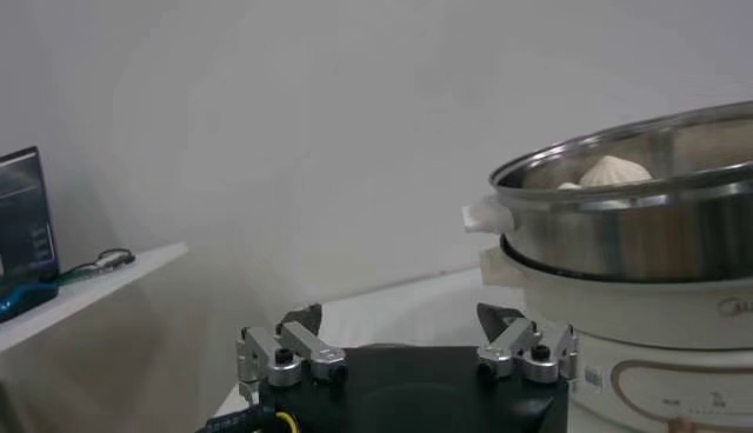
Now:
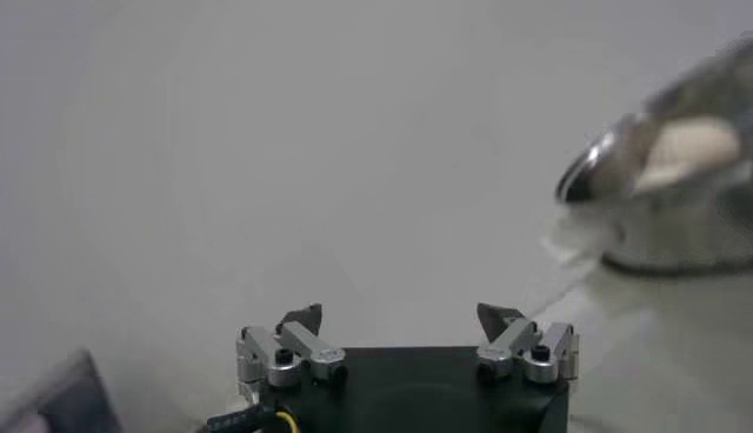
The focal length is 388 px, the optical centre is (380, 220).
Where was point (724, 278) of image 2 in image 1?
[565, 279]
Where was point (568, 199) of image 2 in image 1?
[499, 183]
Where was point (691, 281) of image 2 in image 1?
[545, 275]
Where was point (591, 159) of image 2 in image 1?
[534, 160]
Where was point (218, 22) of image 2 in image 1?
out of view
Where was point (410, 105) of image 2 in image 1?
[415, 47]
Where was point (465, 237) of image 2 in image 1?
[416, 188]
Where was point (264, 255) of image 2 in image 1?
[230, 135]
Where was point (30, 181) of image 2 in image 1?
out of view
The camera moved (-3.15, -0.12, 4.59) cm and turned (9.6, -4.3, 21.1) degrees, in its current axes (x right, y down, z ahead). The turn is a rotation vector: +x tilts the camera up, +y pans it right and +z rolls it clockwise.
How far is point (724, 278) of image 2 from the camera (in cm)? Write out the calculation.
In image 1: (565, 279)
Lens distortion: small
Without the rotation = (565, 279) rotated by (-9.6, 4.3, -21.1) degrees = (629, 268)
Parallax in x = 629 - 724 = -95 px
Pixels from centre = 629 - 380 = 249 px
Depth = (focal length × move right - pixels from centre × move ahead) / parallax = (388 × (-3.15) - 249 × 4.59) / (-95) = (-1222.2 - 1142.91) / (-95) = -2365.11 / (-95) = 24.9 cm
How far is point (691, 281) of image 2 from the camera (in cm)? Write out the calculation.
In image 1: (545, 275)
Lens distortion: small
Without the rotation = (545, 275) rotated by (-9.6, 4.3, -21.1) degrees = (606, 271)
Parallax in x = 606 - 691 = -85 px
Pixels from centre = 606 - 380 = 226 px
Depth = (focal length × move right - pixels from centre × move ahead) / parallax = (388 × (-3.15) - 226 × 4.59) / (-85) = (-1222.2 - 1037.34) / (-85) = -2259.54 / (-85) = 26.6 cm
